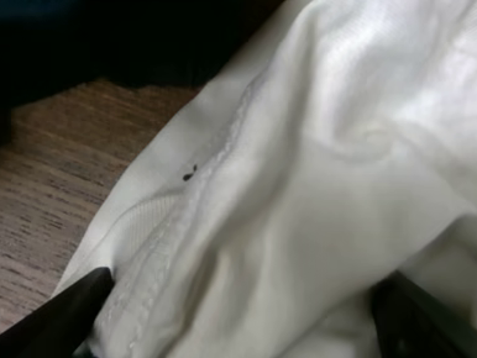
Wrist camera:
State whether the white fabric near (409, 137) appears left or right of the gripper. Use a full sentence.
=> With the gripper as reference, the white fabric sits to the right.
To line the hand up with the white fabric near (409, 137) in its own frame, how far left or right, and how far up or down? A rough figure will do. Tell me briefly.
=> The gripper should go 4 centimetres right and 3 centimetres up.
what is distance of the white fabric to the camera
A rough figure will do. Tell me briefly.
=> The depth at the white fabric is 10 centimetres.
